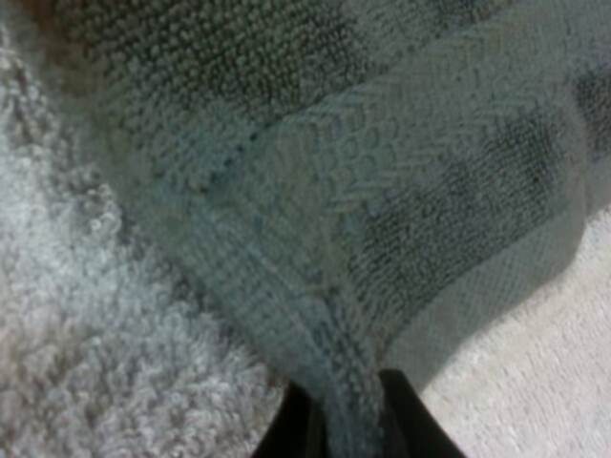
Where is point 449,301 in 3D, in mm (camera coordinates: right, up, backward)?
(28, -13, -124)

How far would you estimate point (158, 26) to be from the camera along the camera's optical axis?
80 mm

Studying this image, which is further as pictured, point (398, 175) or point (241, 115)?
point (398, 175)

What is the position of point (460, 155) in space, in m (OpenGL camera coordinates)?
(0.029, 0.017, -0.117)

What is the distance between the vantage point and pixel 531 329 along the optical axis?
14.9cm

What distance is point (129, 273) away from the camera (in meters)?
0.09

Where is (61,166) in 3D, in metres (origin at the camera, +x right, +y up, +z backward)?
(-0.034, 0.010, -0.079)

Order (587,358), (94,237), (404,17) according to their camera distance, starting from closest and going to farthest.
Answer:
(94,237), (404,17), (587,358)

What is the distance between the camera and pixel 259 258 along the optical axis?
9.0cm

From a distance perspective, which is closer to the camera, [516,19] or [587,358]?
[516,19]

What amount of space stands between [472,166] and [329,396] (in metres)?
0.06

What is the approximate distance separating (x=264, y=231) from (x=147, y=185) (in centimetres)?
1.9

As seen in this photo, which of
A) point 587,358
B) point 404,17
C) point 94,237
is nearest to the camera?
point 94,237

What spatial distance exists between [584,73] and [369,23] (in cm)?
6.4

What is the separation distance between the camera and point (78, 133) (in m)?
0.08

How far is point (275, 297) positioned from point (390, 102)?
0.137 ft

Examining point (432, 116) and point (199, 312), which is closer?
point (199, 312)

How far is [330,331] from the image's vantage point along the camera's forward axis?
3.54 inches

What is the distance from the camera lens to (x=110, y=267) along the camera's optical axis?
84 mm

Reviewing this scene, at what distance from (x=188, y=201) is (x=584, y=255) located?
11.2 centimetres

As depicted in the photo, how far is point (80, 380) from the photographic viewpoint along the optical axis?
3.75 inches

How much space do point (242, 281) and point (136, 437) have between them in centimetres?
3.5

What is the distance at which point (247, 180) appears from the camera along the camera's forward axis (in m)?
0.09
